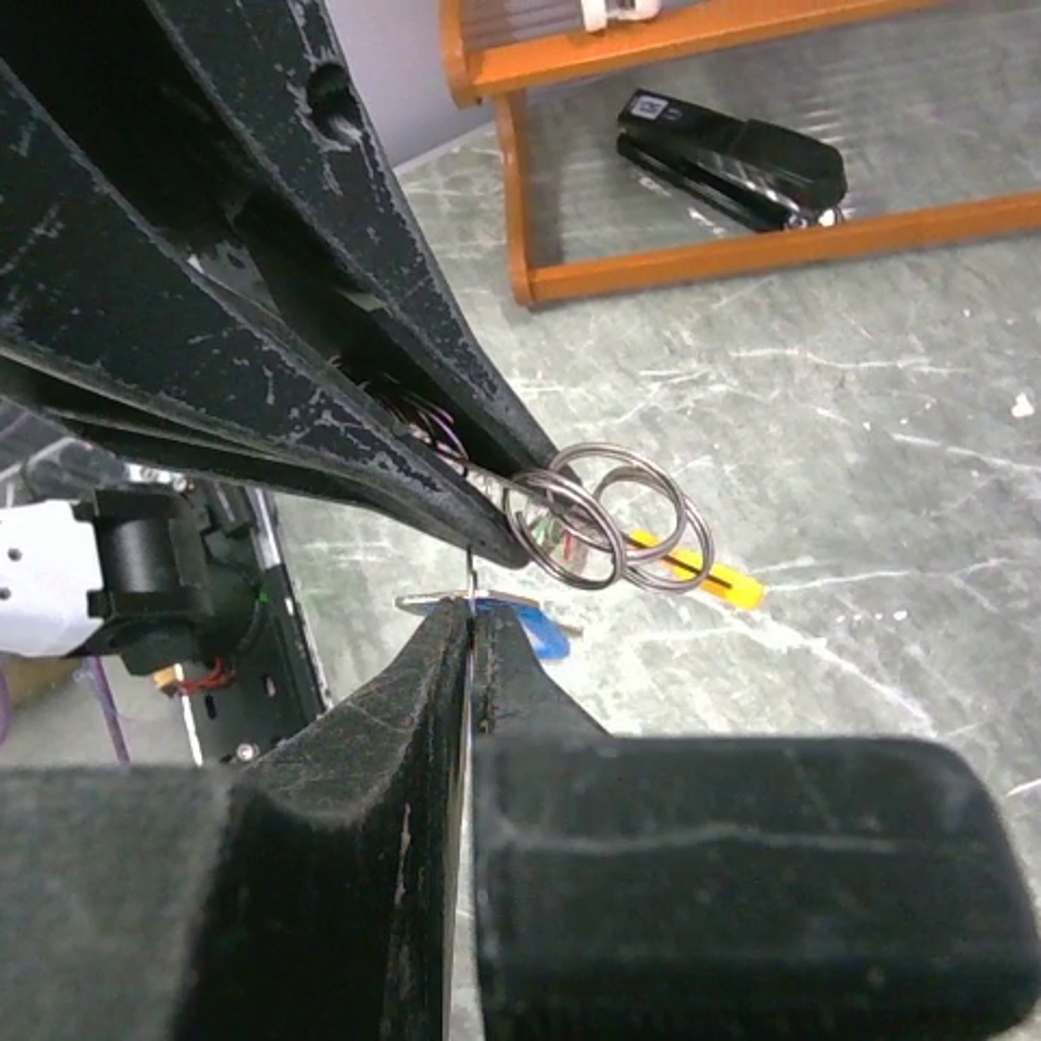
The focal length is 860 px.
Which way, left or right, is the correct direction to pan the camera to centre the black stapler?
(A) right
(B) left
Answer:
A
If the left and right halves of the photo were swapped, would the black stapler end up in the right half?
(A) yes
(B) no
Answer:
B
